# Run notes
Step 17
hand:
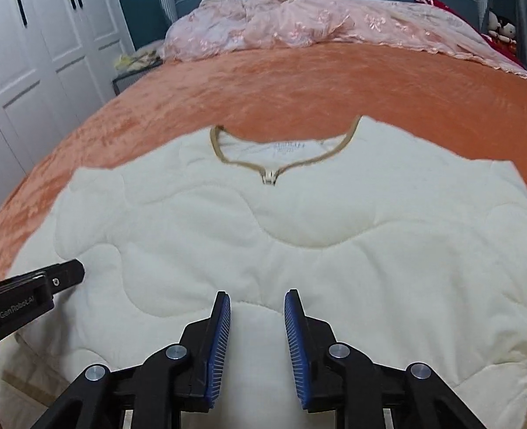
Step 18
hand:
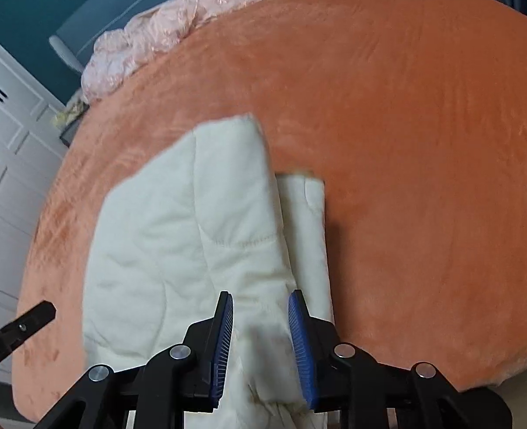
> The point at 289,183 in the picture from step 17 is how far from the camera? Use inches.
Approx. 9.4 inches
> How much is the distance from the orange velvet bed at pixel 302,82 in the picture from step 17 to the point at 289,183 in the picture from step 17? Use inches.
Approx. 14.7 inches
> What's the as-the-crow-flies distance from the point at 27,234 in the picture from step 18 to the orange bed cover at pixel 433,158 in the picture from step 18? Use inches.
Approx. 71.3 inches
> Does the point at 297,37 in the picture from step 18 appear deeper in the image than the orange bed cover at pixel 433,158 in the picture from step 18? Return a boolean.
True
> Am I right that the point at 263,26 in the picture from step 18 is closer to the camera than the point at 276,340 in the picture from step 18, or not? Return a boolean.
False
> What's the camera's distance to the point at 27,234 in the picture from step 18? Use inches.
Approx. 45.2 inches
